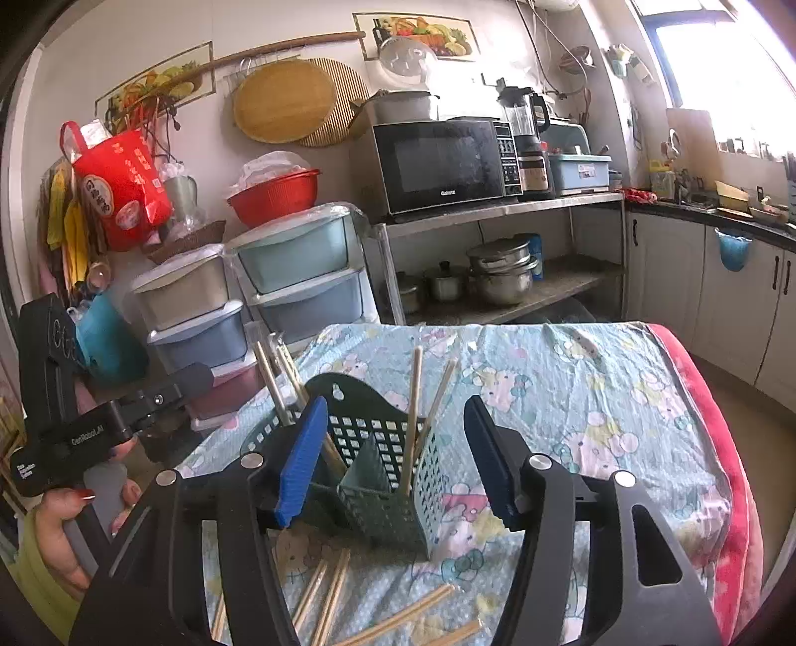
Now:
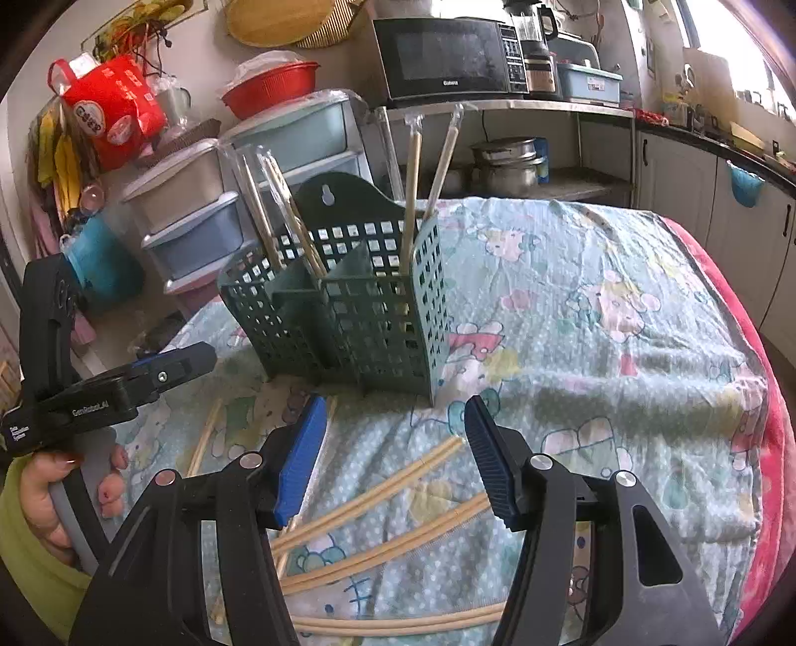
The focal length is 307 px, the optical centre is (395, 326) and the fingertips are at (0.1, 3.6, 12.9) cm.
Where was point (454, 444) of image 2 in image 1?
[446, 590]
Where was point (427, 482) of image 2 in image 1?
[424, 617]
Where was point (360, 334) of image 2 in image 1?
[368, 511]
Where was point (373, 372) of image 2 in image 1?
[380, 537]
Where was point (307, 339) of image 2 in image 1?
[321, 502]
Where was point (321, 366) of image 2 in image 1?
[335, 525]
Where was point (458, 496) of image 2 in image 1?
[448, 627]
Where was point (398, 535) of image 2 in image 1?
out of view
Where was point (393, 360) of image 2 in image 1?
[397, 531]
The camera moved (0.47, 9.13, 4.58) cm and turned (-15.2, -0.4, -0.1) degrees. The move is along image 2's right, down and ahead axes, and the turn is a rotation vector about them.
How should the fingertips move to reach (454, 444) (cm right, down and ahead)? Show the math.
Match in image 1: (446, 590)
Lens distortion: too large to triangulate
Depth by eye ≈ 19.2 cm
Right of the camera ≈ 3.9 cm
Down from the camera ≈ 7.9 cm
From the fingertips = (right, down, depth) - fingertips = (3.9, 7.9, 19.2) - (0.1, 3.6, 12.9) = (3.8, 4.3, 6.3) cm
Would closing now pinch that exact spot? no
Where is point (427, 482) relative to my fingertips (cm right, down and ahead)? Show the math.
Match in image 1: (424, 617)
Lens distortion: too large to triangulate
Depth by eye ≈ 17.5 cm
Right of the camera ≈ 2.0 cm
Down from the camera ≈ 9.9 cm
From the fingertips = (right, down, depth) - fingertips = (2.0, 9.9, 17.5) - (0.1, 3.6, 12.9) = (1.9, 6.3, 4.6) cm
Would closing now pinch that exact spot? no
